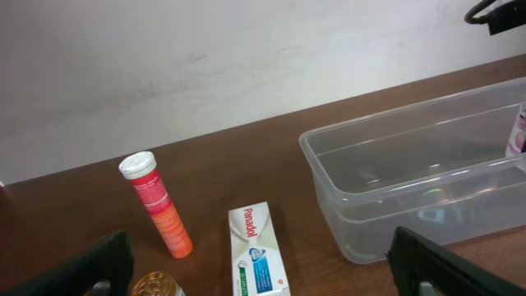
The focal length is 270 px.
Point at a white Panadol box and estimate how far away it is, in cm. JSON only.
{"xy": [258, 270], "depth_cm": 25.5}
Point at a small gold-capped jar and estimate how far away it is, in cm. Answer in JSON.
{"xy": [156, 284], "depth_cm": 23.2}
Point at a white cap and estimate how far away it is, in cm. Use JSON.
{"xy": [137, 164], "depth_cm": 25.3}
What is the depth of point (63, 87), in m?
0.539
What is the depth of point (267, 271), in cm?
25.2
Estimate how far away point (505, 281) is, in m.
0.060
